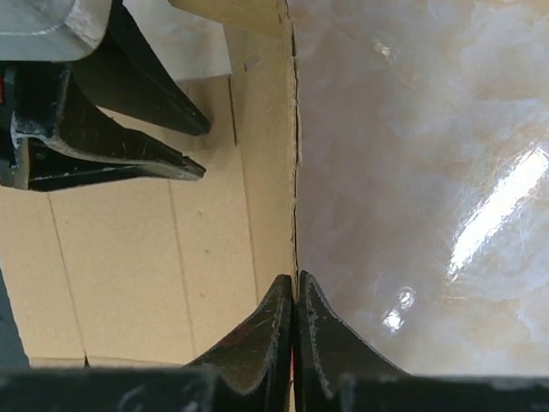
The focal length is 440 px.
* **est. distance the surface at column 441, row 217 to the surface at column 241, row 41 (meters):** 0.135
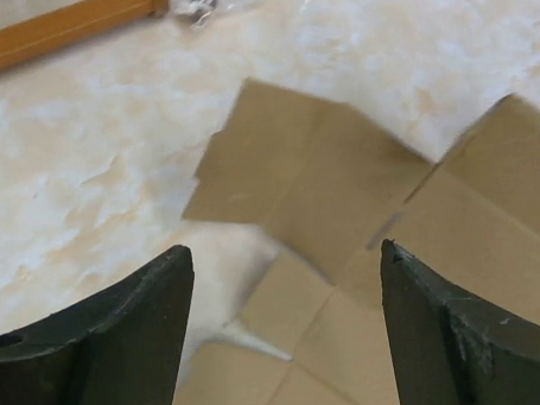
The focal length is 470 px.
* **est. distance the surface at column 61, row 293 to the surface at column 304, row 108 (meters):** 0.163
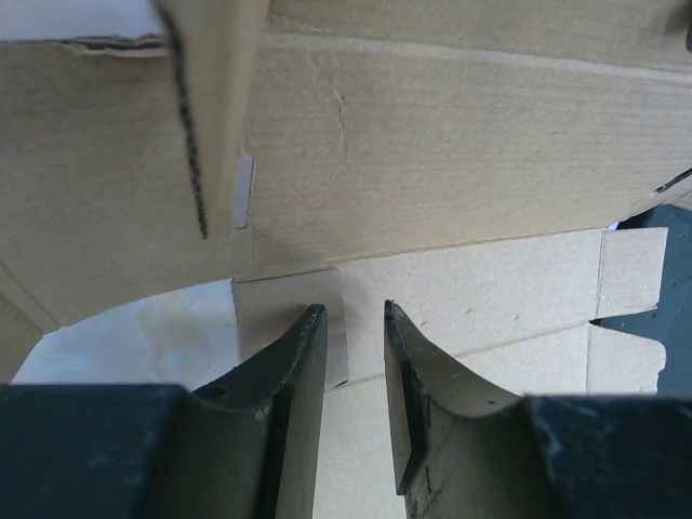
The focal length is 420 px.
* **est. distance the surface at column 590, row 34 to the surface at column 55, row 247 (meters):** 0.128
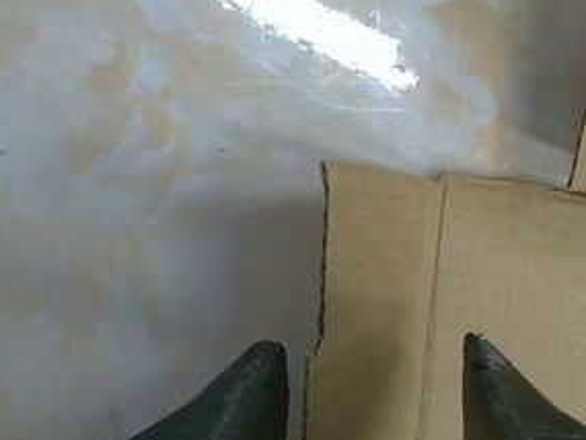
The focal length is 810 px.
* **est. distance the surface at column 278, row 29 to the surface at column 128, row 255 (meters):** 0.052
